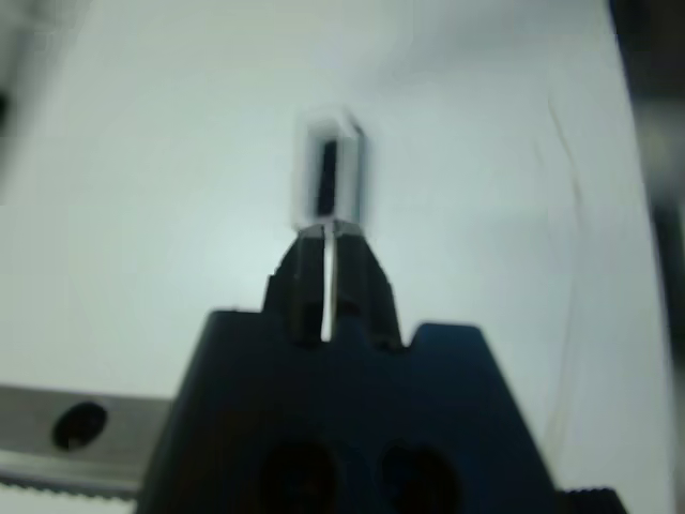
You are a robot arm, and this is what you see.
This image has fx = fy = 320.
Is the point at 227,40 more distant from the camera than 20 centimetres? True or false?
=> True
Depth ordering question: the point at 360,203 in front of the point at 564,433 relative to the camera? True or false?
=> False
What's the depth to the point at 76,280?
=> Approx. 34.9 centimetres
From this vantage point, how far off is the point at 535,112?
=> Approx. 23.8 centimetres
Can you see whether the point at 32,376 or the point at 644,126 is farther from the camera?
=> The point at 32,376
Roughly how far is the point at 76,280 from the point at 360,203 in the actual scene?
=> Approx. 32.5 centimetres
